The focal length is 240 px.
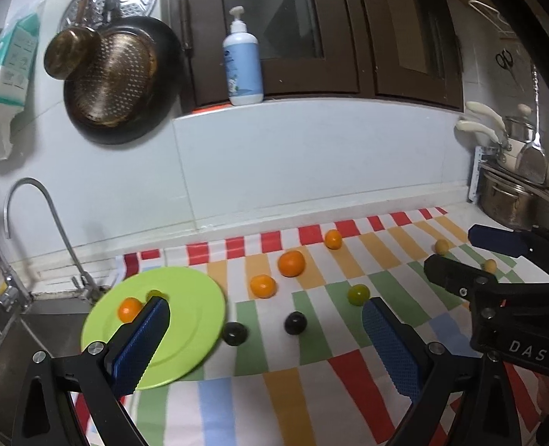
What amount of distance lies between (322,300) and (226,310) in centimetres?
12.9

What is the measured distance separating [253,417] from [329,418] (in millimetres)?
70

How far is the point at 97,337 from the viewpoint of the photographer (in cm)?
22.8

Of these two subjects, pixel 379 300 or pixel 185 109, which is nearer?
pixel 379 300

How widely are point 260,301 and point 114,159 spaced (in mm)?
343

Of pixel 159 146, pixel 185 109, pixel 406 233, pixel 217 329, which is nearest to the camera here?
pixel 217 329

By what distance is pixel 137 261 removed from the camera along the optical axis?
39.6 centimetres

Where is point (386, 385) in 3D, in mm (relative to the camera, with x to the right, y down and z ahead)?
(114, 159, 175)

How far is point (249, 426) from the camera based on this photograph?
0.154 m

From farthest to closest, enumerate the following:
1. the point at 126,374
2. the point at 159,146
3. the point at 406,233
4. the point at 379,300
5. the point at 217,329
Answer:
1. the point at 406,233
2. the point at 159,146
3. the point at 217,329
4. the point at 379,300
5. the point at 126,374

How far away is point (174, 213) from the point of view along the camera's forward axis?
40.4cm

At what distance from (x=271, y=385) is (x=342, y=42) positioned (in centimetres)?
59.0

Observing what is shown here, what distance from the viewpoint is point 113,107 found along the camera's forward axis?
265 millimetres

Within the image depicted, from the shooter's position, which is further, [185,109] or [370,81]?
[370,81]

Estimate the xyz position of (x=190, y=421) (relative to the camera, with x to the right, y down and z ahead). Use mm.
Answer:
(-78, 189, 156)

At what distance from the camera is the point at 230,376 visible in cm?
20.7

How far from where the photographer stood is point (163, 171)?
1.206 feet

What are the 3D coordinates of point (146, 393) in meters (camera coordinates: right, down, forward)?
(-0.137, 0.184, 0.178)

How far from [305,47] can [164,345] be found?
567 millimetres

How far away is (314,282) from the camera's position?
0.332 metres

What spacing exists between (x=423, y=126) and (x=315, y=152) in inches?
10.78

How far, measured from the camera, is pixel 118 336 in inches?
2.66

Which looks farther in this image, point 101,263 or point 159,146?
point 101,263
